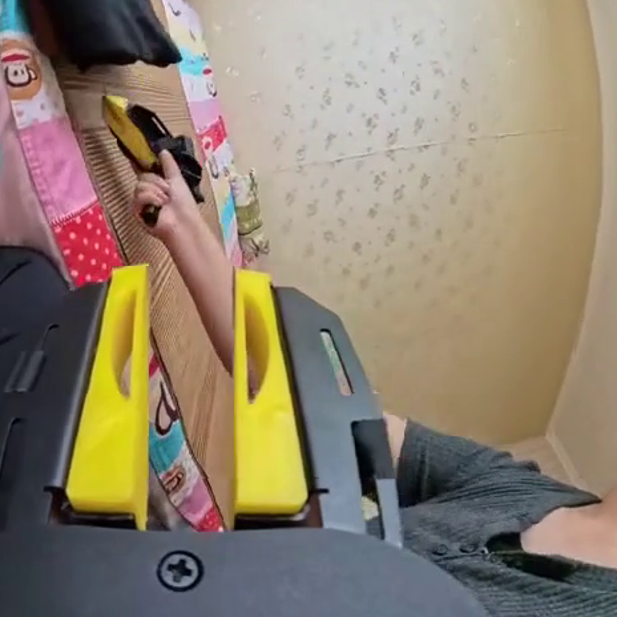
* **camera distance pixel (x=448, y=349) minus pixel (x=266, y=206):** 0.7 m.
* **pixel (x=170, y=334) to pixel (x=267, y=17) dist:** 1.9 m.
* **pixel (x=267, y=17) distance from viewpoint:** 1.7 m.
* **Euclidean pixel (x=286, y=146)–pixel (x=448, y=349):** 1.9 m.
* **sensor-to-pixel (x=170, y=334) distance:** 0.7 m.
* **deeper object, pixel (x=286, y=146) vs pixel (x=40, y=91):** Pixel (x=286, y=146).
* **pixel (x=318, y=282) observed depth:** 2.5 m.
